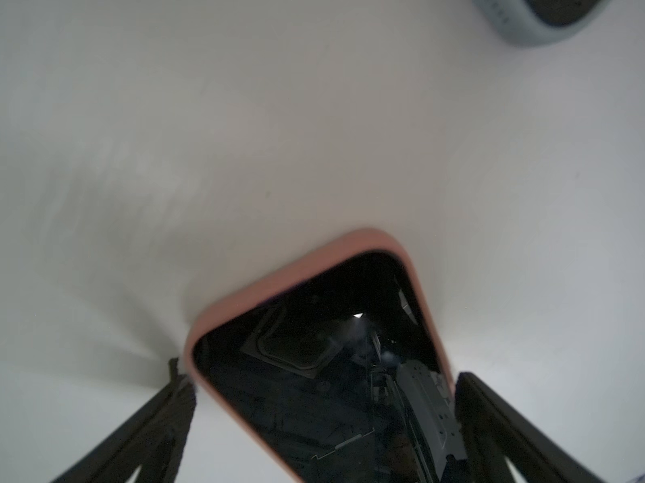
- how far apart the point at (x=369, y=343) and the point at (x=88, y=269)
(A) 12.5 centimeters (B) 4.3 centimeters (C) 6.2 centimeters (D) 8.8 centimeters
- (D) 8.8 centimeters
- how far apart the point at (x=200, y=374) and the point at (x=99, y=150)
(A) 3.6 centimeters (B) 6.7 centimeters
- (B) 6.7 centimeters
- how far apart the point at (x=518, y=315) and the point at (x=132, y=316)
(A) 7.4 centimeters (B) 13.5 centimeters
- (B) 13.5 centimeters
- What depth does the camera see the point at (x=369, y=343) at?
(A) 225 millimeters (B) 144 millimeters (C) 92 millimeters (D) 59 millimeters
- (C) 92 millimeters
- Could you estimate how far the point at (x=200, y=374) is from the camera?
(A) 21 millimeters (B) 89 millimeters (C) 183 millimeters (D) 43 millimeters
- (B) 89 millimeters
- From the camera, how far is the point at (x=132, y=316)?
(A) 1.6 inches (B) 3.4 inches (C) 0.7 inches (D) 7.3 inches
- (B) 3.4 inches
